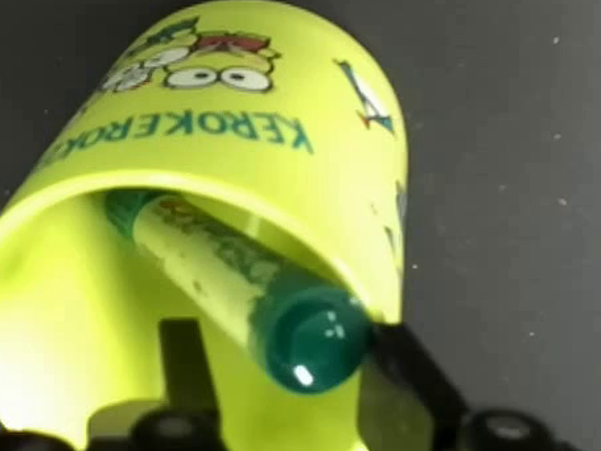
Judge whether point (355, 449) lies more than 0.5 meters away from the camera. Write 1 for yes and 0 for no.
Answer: 0
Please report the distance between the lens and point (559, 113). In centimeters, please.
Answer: 25.5 centimeters.
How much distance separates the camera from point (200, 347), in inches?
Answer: 6.0 inches.
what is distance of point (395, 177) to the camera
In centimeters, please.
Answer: 22.9 centimeters.
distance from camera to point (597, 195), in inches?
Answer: 10.4 inches.
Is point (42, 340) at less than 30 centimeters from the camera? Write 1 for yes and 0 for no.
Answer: 1
